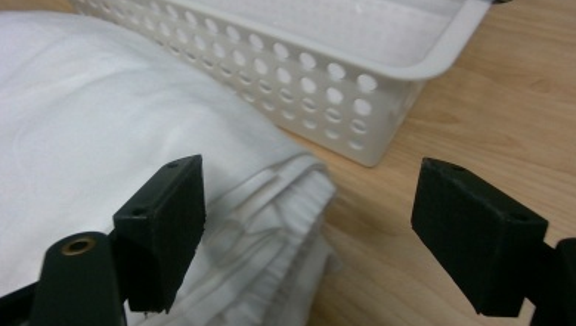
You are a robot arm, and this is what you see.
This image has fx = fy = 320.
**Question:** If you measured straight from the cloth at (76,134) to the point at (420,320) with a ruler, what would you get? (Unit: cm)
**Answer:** 17.7 centimetres

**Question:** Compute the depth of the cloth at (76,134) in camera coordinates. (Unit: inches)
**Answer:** 5.3 inches

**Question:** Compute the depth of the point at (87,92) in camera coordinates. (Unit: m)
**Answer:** 0.143 metres

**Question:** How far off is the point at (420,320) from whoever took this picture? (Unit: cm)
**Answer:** 15.2 centimetres

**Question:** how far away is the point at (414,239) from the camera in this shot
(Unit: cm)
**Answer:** 17.4 centimetres

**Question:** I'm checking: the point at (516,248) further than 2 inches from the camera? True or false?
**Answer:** true

